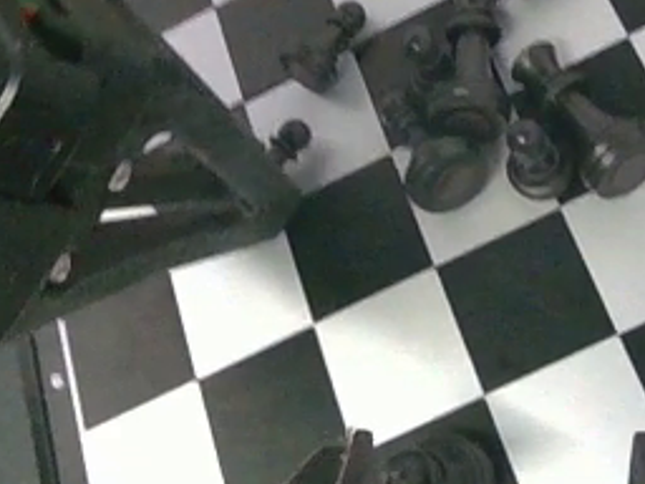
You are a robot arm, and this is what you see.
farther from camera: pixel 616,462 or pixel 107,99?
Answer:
pixel 616,462
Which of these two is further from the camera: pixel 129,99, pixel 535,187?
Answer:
pixel 535,187
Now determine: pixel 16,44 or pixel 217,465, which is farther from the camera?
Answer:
pixel 217,465
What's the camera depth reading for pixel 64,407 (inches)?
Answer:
10.1
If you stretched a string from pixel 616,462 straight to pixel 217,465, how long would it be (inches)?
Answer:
3.5
